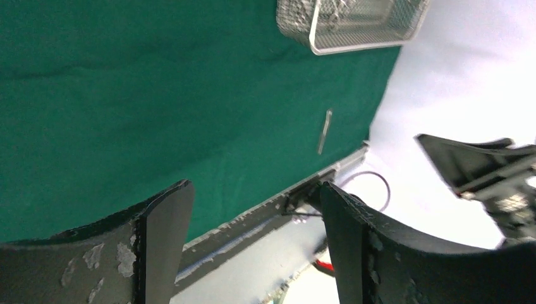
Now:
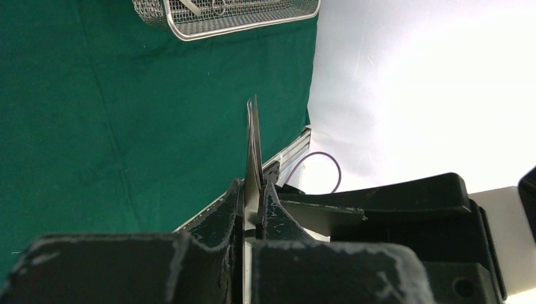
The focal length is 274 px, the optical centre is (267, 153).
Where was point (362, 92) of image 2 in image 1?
[430, 120]
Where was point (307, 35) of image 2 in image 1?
[390, 58]
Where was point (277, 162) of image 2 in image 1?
[334, 170]
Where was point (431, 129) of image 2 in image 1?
hidden
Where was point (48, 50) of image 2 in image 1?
[213, 45]
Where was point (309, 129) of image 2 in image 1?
[366, 144]
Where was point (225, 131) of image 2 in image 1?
[304, 133]
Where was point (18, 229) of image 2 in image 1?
[150, 184]
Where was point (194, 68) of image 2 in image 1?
[299, 74]
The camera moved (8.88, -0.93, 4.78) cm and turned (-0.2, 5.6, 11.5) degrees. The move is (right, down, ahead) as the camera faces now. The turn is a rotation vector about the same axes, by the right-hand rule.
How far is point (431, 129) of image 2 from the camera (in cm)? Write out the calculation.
In image 1: hidden, so can't triangulate
Estimated depth ≈ 66.4 cm
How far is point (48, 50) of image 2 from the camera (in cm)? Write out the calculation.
In image 1: (213, 45)
Lens distortion: small
Without the rotation = (213, 45) rotated by (0.2, -5.6, -11.5) degrees = (163, 57)
Shift in x = 163 − 48 = 115 px
Pixels from centre = 163 − 267 = -104 px
Depth = (focal length × move right − pixels from centre × move ahead) / shift = (274 × 8.88 − (-104) × 4.78) / 115 = (2433.12 − (-497.12)) / 115 = 2930.24 / 115 = 25.5 cm
